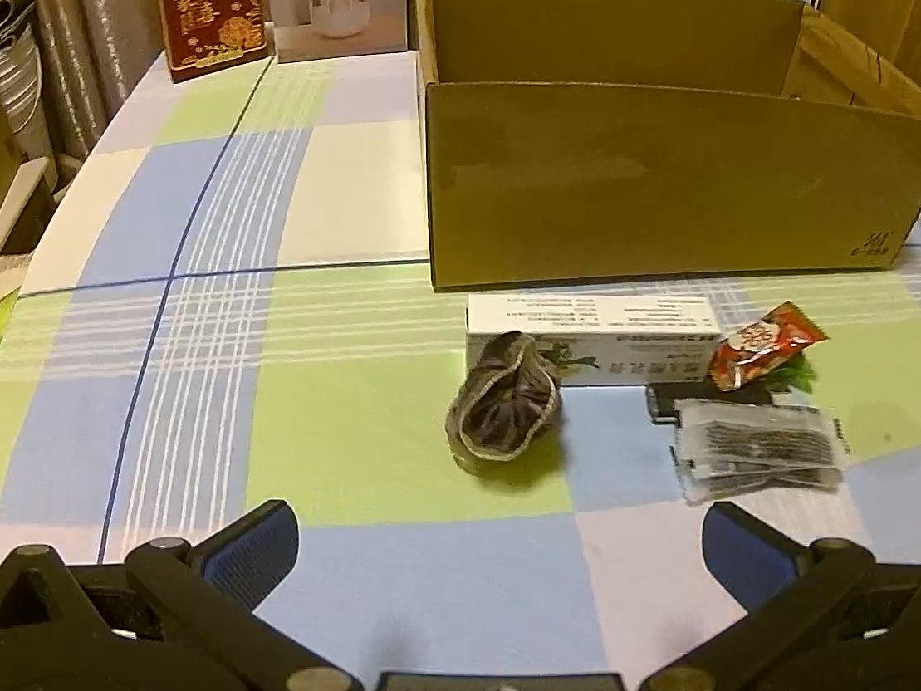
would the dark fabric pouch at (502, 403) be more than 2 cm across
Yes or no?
Yes.
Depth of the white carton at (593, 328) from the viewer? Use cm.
29.4 cm.
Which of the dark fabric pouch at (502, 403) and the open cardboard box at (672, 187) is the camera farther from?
The open cardboard box.
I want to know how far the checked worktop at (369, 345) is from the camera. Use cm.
32.9 cm.
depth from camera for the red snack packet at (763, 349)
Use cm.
31.0 cm.
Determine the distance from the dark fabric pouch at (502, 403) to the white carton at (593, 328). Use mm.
65 mm.
